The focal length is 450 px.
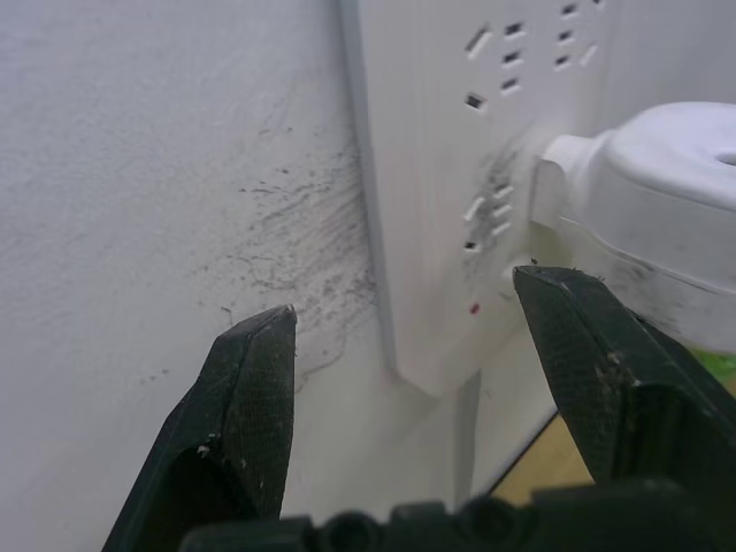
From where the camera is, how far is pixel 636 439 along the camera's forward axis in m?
0.064

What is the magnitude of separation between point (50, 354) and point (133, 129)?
0.188 ft

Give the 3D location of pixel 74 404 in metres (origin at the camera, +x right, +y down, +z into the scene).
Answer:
(-0.076, 0.033, 0.116)

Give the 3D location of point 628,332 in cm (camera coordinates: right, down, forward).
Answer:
(4.0, 0.9, 6.9)

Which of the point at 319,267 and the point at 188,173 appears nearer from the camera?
the point at 188,173

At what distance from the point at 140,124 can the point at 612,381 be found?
104mm

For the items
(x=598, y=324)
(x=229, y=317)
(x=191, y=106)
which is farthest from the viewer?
(x=229, y=317)

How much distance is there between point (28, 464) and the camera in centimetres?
11.5

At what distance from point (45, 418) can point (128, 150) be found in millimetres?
71

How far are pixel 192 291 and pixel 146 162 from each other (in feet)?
0.124

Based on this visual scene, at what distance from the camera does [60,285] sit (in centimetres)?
10.1

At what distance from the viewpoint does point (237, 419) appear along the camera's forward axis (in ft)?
0.226

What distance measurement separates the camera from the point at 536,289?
0.299 ft

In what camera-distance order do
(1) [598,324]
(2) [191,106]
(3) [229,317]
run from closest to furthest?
(1) [598,324] → (2) [191,106] → (3) [229,317]

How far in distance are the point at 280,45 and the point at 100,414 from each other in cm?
10.8

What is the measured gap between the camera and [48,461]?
119 millimetres

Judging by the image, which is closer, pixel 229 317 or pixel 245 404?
pixel 245 404

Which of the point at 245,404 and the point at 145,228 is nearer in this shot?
the point at 245,404

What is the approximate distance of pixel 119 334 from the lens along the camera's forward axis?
0.116m

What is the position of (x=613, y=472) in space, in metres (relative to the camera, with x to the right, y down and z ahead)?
(0.036, 0.029, 0.067)

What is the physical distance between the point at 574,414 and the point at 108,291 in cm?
10.5

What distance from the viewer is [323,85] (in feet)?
0.405

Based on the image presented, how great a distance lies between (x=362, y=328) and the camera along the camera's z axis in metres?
0.166
